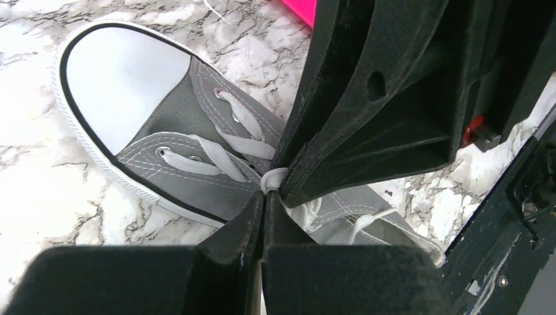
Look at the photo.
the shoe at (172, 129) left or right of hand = left
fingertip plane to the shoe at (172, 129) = 1.1 in
